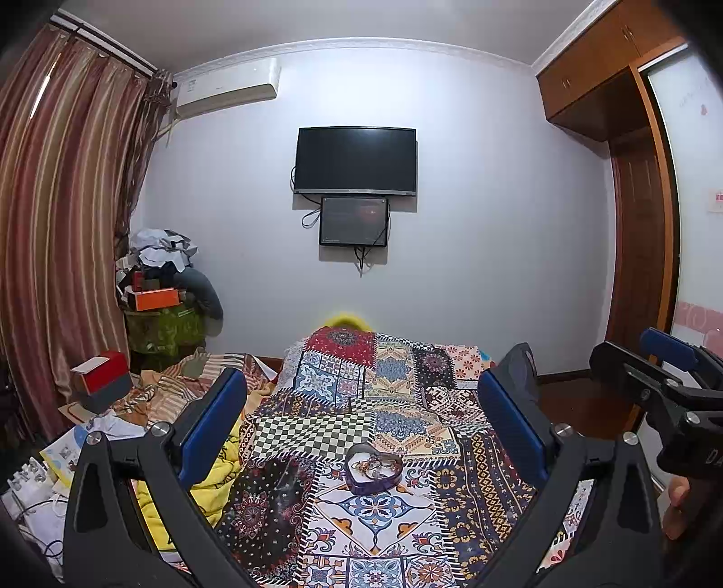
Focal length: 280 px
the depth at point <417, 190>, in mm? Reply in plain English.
The estimated depth of point <417, 190> from the camera is 1569 millimetres.
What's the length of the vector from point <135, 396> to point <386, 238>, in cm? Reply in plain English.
Point <386, 238> lies at a distance from point <135, 396> of about 143.4 centimetres.
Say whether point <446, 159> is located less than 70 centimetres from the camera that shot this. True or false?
false
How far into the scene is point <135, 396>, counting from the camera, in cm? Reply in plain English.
The range from the camera to point <135, 396> is 65.9 centimetres.
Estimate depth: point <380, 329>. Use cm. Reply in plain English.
The distance from the camera to point <380, 329> is 170.6 centimetres.
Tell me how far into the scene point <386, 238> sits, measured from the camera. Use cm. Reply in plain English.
From the lens, point <386, 238> is about 155.1 centimetres away.
